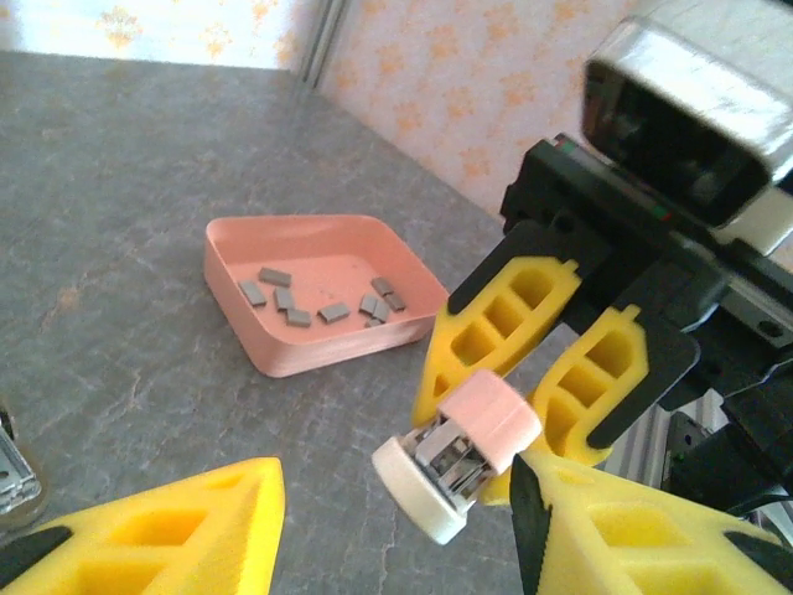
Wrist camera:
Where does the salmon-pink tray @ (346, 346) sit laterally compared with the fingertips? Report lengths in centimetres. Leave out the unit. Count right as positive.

-3.6

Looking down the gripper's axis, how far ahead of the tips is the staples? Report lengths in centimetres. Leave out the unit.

28.3

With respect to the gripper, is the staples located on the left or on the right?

left

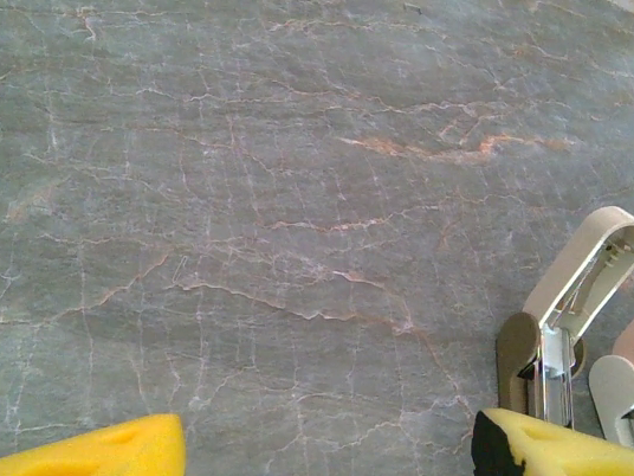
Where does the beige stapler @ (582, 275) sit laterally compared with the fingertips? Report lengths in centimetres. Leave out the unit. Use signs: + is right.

10.6

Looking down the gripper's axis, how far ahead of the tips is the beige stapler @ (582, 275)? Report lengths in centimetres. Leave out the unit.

10.4

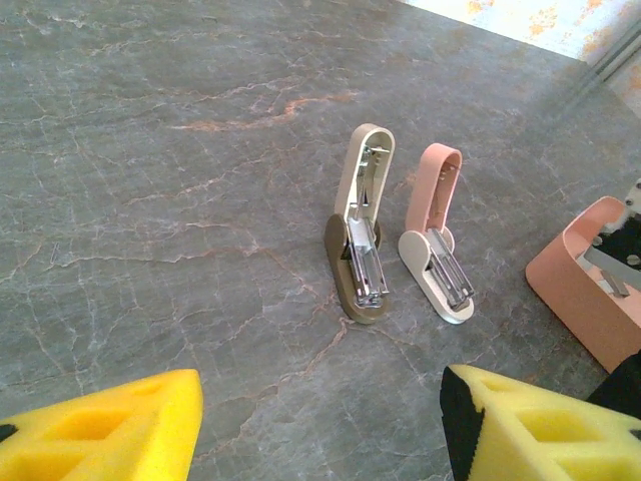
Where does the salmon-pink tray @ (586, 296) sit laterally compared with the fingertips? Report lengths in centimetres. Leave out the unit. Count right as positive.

18.1

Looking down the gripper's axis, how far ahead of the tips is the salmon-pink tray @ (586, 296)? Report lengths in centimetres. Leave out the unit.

15.7

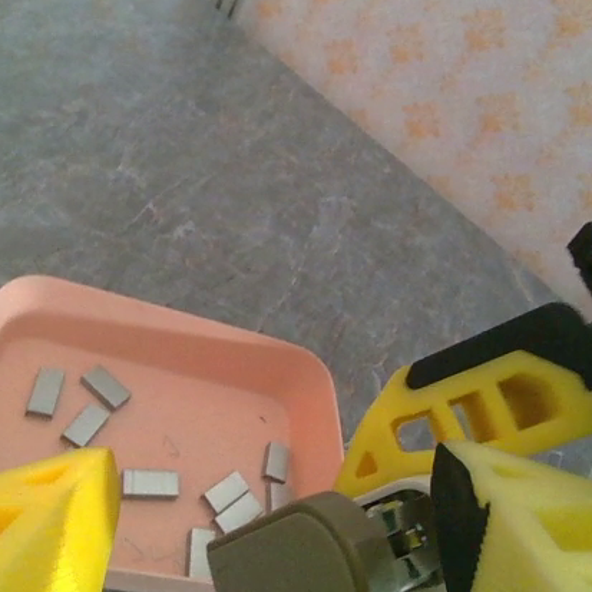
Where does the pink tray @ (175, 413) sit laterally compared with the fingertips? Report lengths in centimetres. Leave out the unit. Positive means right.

-5.5

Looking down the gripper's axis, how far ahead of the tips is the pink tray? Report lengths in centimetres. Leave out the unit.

17.2

